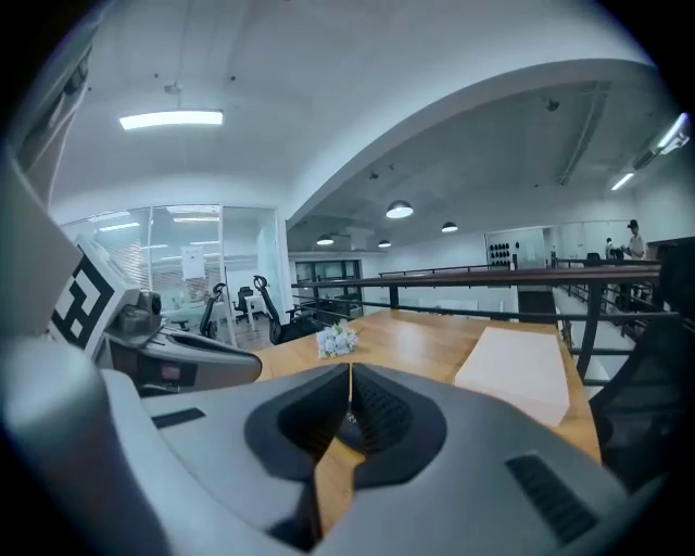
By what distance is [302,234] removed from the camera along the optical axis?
474.9 centimetres

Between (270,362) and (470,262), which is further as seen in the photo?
(470,262)

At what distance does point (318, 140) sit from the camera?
5.649 ft

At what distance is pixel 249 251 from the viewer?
12.028ft

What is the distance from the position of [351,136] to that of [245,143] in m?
1.767

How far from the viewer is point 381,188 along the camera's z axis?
3570mm

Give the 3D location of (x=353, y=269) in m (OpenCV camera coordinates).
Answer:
(0.123, -0.438, 6.065)

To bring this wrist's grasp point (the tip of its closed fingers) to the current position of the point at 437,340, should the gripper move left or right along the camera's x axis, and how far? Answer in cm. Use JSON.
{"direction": "right", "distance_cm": 34.2}

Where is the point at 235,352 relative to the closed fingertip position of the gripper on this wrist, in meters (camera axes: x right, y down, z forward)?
(-0.128, 0.030, 0.055)

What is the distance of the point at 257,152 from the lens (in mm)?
2053

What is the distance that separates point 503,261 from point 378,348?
5546 millimetres

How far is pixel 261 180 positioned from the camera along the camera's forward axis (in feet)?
7.486

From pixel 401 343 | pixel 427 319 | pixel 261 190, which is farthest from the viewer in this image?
pixel 261 190

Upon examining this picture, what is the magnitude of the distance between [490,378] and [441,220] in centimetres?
540.1

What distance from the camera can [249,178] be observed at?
7.106 ft

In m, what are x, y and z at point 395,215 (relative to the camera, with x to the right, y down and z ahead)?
(0.856, -1.242, 2.908)

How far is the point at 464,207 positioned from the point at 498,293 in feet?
8.392

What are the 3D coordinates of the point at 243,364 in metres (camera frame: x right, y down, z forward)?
(-0.120, 0.093, 0.155)

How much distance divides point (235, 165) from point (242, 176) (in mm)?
234

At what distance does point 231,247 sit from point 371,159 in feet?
12.130

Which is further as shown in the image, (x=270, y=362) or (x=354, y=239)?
(x=354, y=239)

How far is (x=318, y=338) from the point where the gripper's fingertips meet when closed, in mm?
511

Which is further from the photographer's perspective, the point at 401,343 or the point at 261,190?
the point at 261,190

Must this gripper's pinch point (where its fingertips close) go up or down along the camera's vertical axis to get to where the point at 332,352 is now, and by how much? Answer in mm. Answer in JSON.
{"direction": "down", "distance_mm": 200}

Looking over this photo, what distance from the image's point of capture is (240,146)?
1772 millimetres

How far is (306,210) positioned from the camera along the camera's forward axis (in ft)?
7.591

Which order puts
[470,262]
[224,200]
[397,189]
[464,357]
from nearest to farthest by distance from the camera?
[464,357] → [224,200] → [397,189] → [470,262]
